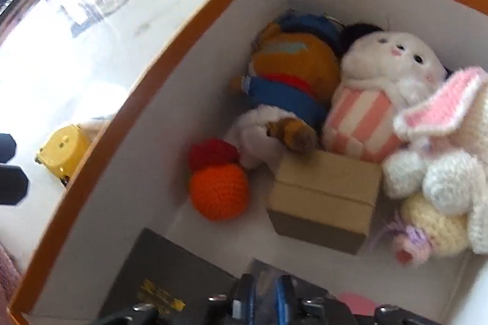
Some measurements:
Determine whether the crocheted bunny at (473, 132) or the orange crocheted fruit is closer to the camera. the crocheted bunny
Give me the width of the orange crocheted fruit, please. 1.6 in
